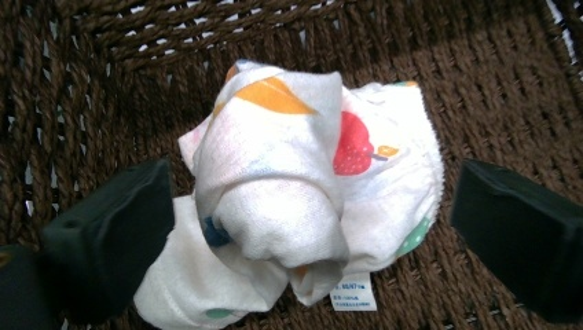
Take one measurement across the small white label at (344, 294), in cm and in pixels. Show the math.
Physical size ≈ 2.0 cm
Edge pixels: (330, 296), (371, 291)
Apparent size = √((371 − 330)² + (296 − 291)²) = 41 px
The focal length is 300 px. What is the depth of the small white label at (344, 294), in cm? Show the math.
Depth = focal length × physical size / apparent size = 300 × 2.0 / 41 = 14.6 cm
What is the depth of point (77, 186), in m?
0.117
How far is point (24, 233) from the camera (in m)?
0.090
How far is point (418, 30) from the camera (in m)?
0.175
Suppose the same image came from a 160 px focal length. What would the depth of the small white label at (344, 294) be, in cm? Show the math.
Depth = focal length × physical size / apparent size = 160 × 2.0 / 41 = 7.8 cm
